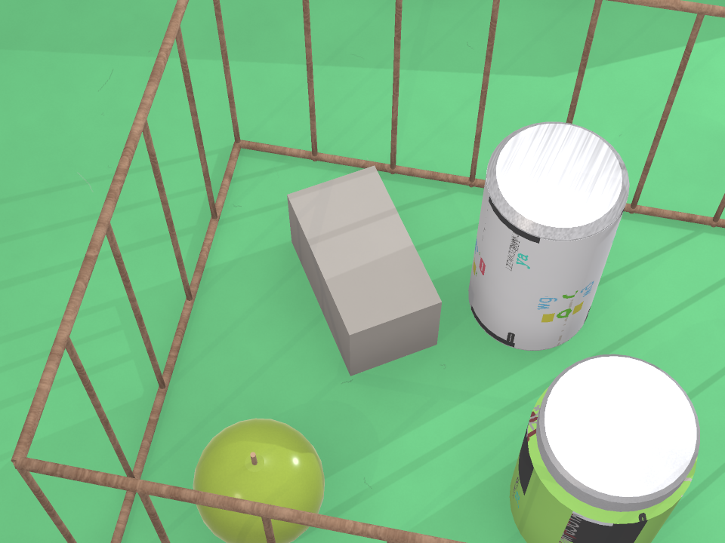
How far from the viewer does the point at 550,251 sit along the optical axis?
22.17 inches

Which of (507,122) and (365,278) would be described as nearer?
(365,278)

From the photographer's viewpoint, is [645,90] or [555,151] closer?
[555,151]

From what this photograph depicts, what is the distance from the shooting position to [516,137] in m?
0.58

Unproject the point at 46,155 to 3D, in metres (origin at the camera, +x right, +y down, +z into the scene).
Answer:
(-0.185, -0.068, 0.720)

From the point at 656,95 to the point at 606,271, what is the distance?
12.9 centimetres

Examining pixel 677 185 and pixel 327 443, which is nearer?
pixel 327 443

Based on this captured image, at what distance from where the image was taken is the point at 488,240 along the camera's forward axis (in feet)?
1.94

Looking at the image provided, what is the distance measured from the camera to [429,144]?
28.50 inches

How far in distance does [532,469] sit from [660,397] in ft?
0.21

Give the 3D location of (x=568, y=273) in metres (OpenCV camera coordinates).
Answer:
(0.097, 0.001, 0.581)

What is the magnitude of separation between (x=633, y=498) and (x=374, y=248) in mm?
194

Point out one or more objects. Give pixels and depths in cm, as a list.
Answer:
- can (544,233): 55.4 cm

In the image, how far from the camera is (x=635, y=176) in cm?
71.3

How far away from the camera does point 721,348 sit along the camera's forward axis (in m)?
0.66

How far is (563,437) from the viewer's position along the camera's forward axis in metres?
0.52

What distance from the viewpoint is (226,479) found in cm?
56.4

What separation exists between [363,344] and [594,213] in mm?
139
